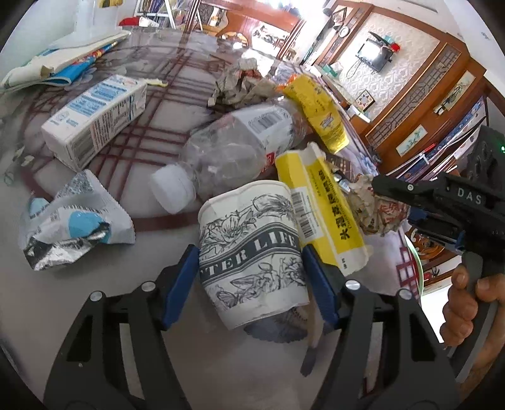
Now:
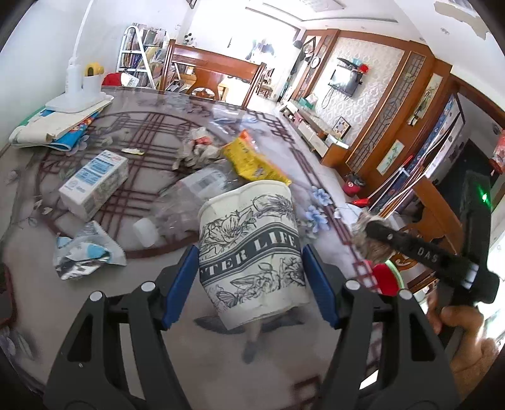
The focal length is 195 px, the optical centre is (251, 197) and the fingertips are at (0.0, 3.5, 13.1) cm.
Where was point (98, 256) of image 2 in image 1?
[88, 232]
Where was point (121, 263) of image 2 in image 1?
[127, 240]
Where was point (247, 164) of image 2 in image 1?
[319, 108]
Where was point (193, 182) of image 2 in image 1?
[250, 118]
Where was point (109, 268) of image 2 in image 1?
[107, 249]
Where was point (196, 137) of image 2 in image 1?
[245, 67]
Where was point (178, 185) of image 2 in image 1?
[222, 121]
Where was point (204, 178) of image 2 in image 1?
[265, 115]
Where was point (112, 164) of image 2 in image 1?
[124, 89]
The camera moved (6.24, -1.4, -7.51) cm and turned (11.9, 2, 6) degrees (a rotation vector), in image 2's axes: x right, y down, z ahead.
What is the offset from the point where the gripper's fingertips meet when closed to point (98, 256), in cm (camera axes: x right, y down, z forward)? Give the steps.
Match in image 1: (88, 232)
Lens distortion: too large to triangulate
Depth by eye ≈ 14.5 cm
Right of the camera ≈ -15.4 cm
Down from the camera ≈ 5.9 cm
From the fingertips = (right, down, depth) − fingertips = (-15.4, 5.9, 14.5) − (0.0, 3.5, 13.1) = (-15.4, 2.4, 1.4) cm
If I closed now, would that point be between the fingertips? no
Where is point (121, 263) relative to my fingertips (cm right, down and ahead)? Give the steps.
Match in image 1: (127, 240)
Lens distortion: too large to triangulate
Depth by eye ≈ 17.5 cm
Right of the camera ≈ -14.6 cm
Down from the camera ≈ 7.4 cm
From the fingertips = (right, down, depth) − fingertips = (-14.6, 7.4, 17.5) − (0.0, 3.5, 13.1) = (-14.6, 3.9, 4.4) cm
If I closed now, would that point be between the fingertips? no
